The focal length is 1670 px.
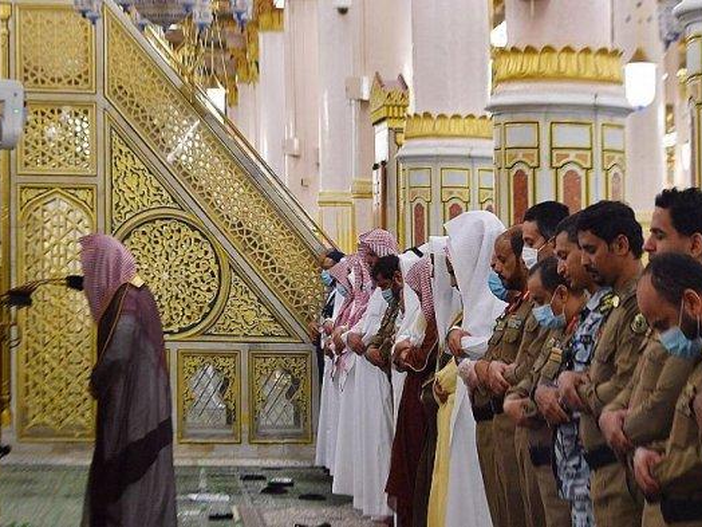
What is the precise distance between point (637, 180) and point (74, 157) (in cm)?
510

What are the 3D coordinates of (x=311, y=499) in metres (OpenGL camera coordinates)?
(-0.25, -1.47, -10.41)

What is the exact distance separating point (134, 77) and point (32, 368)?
2301mm

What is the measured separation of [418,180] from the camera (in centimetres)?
1180

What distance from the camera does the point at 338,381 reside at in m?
11.0

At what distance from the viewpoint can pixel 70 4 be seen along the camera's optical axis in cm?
1251

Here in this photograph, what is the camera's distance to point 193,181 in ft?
41.1

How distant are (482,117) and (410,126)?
1.69 feet

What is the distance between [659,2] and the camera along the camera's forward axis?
1288 cm

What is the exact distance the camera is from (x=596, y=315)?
5328mm

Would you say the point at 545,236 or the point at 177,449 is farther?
the point at 177,449

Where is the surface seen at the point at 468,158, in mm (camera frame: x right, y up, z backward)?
(819, 730, -11672)

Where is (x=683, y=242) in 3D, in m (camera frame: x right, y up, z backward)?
(0.98, 0.06, -4.92)

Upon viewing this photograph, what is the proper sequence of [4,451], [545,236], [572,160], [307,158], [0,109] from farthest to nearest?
[307,158] → [0,109] → [572,160] → [4,451] → [545,236]

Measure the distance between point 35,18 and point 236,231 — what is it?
2183 millimetres

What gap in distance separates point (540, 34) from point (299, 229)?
332cm

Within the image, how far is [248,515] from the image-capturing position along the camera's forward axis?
9727 mm

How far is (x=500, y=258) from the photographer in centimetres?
652

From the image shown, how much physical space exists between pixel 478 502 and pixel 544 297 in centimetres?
140

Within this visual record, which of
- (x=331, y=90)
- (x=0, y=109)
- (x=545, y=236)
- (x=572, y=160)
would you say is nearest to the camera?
(x=545, y=236)

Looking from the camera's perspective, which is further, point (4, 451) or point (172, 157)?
point (172, 157)

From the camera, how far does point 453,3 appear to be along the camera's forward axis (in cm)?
1173

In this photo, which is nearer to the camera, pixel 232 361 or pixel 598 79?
pixel 598 79
